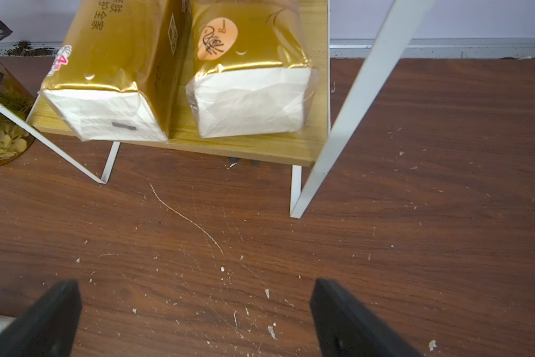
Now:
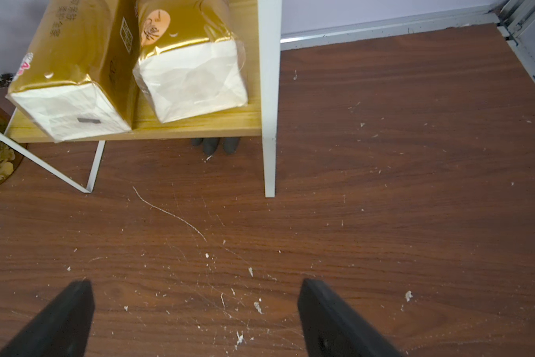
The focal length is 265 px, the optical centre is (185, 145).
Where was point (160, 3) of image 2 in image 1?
[224, 10]
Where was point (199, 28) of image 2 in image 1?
[271, 49]
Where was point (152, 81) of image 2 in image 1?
[204, 98]
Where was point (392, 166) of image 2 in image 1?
[429, 204]
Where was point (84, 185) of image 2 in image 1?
[99, 175]
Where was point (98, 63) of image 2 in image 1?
[145, 69]
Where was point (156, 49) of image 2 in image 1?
[219, 66]
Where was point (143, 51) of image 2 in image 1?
[203, 66]
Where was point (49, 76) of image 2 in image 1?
[89, 78]
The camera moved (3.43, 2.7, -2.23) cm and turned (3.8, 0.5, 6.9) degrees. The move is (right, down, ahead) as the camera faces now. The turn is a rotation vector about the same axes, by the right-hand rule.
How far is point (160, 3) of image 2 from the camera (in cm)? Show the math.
Same point in image 1: (224, 10)
Lens distortion: small, but non-square pixels can throw off triangulation
Depth by eye ≈ 20.5 cm
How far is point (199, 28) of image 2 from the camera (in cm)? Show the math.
Same point in image 1: (271, 49)
Lens distortion: small, but non-square pixels can throw off triangulation
Depth by eye ≈ 18.6 cm
